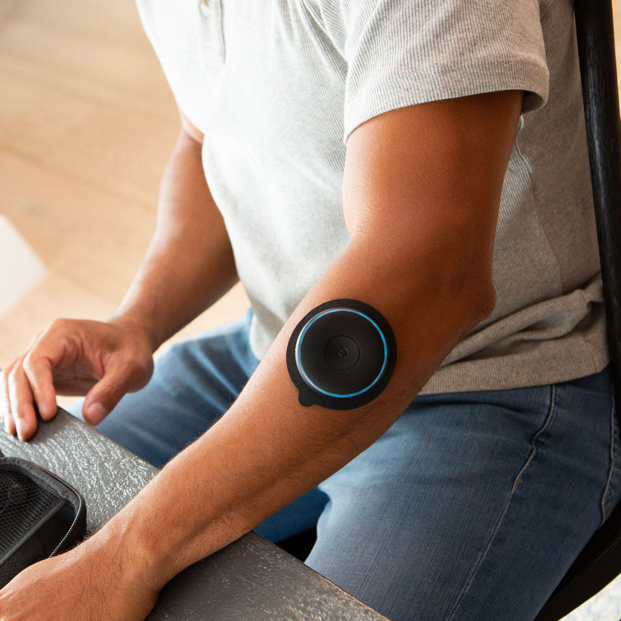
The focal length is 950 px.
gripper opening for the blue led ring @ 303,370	2 inches
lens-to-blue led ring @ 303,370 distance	22 inches
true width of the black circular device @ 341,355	3 inches
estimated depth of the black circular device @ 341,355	22 inches
